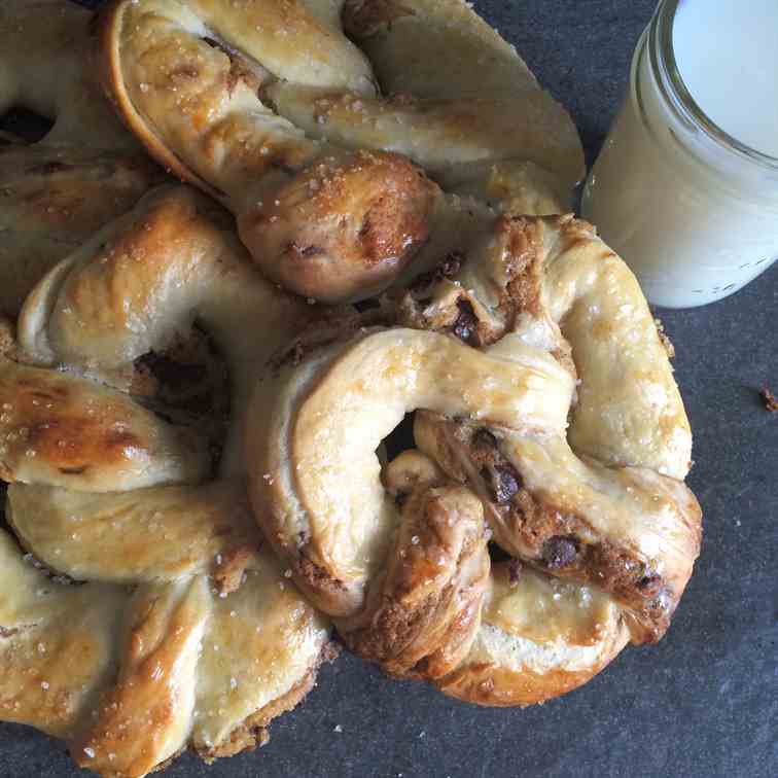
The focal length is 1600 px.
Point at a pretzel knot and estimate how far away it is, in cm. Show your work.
Position in the image: (501, 439)
Edges: (415, 674), (575, 221)
Apparent size = √((575 − 415)² + (674 − 221)²) = 480 px
Real size ≈ 13.5 cm
Distance from the camera = focal length × real size / apparent size = 1600 × 13.5 / 480 = 45.0 cm
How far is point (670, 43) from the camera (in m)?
0.46
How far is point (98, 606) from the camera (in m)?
0.46
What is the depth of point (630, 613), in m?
0.47
